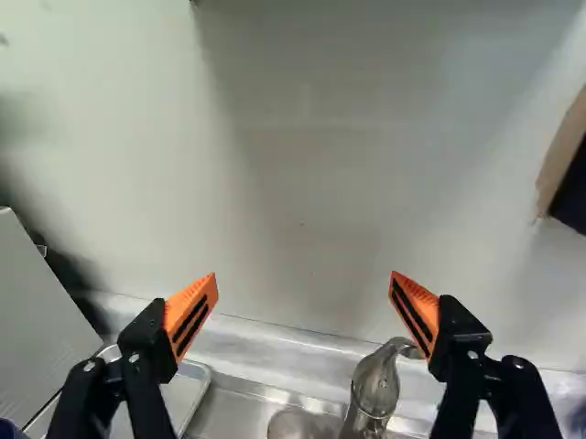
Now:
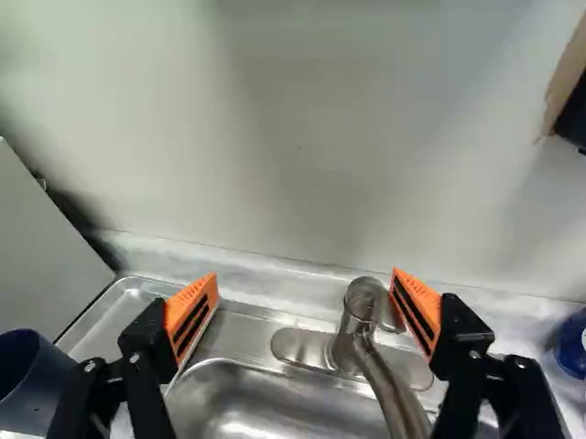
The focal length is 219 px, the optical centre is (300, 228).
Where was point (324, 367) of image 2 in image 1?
out of view
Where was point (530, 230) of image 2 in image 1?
[539, 305]
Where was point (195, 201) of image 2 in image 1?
[194, 268]
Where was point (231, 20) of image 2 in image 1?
[239, 119]
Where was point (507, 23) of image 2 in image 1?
[493, 124]
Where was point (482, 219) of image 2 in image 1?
[489, 293]
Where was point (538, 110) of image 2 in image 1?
[531, 195]
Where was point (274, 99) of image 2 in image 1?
[276, 182]
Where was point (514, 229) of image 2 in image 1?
[522, 303]
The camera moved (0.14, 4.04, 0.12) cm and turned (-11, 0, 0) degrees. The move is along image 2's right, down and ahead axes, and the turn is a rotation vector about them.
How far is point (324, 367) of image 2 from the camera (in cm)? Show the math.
Same point in image 1: out of view, so can't triangulate
Depth by eye ≈ 34.4 cm
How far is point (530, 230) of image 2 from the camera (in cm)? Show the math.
Same point in image 1: (539, 305)
Lens distortion: too large to triangulate
Depth by eye ≈ 27.4 cm
